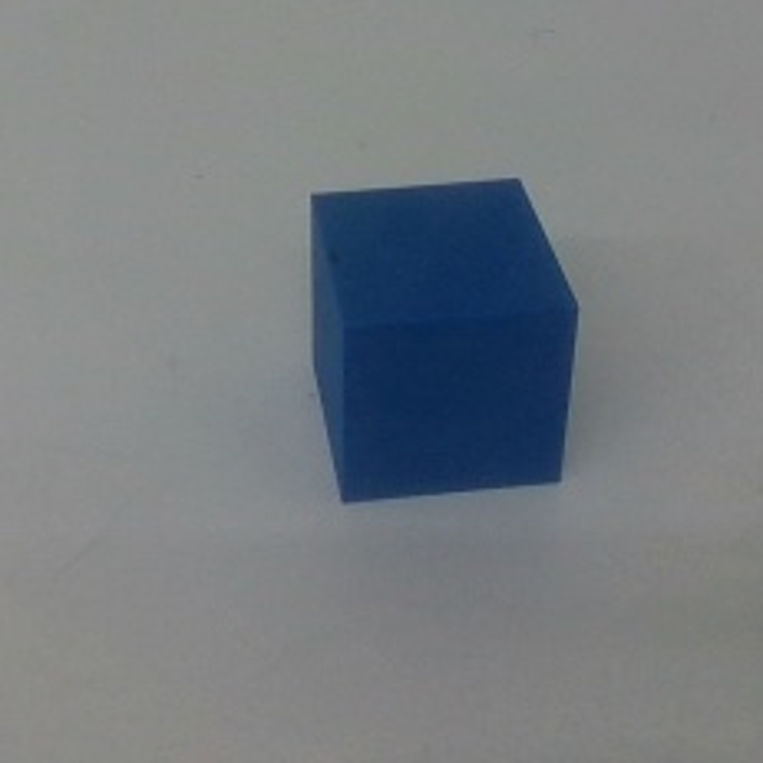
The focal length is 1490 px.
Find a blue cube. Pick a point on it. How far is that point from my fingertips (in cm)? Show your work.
Where the fingertips would meet: at (339, 558), depth: about 11.9 cm
Blue cube: at (440, 289), depth: about 31.7 cm
Forward = object depth - fingertip depth = 31.7 - 11.9 = 19.8 cm
Right of the fingertips: about 2.8 cm
Down from the fingertips: about -0.6 cm
Straight-line distance = sqrt(forward^2 + right^2 + down^2) = sqrt(19.8^2 + 2.8^2 + (-0.6)^2) = 20.0 cm
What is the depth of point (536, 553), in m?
0.323
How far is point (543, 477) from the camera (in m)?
0.339
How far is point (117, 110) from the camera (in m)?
0.497
